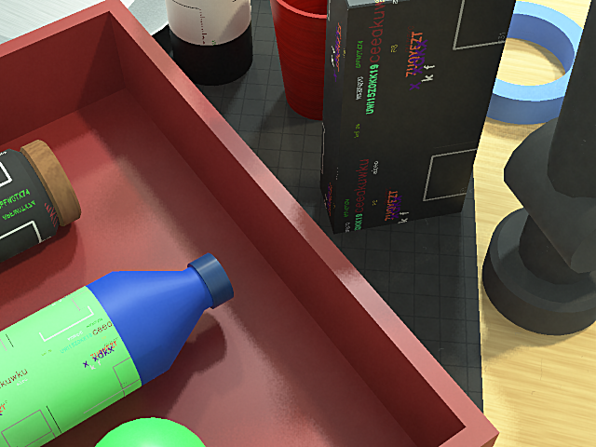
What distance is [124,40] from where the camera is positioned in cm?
58.7

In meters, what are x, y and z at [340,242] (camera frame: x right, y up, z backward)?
(0.027, -0.012, -0.566)

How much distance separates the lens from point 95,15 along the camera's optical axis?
58.2 cm

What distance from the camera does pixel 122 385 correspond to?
0.463m

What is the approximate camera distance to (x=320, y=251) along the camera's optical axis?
471mm

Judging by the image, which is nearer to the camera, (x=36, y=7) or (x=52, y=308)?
(x=52, y=308)

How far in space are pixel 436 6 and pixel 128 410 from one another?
275mm

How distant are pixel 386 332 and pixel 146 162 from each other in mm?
238

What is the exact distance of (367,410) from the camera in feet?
1.623

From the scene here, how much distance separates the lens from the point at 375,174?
20.75 inches

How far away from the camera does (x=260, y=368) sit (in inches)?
20.07

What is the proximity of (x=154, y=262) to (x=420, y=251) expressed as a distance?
170 millimetres

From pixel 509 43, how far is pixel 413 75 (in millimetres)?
244

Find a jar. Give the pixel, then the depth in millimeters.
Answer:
[33, 197], 518 millimeters

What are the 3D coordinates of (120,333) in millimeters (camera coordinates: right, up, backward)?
(-92, -57, -456)

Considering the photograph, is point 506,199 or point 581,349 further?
point 506,199

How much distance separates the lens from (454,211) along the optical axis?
57.8 centimetres

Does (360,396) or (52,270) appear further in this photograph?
(52,270)
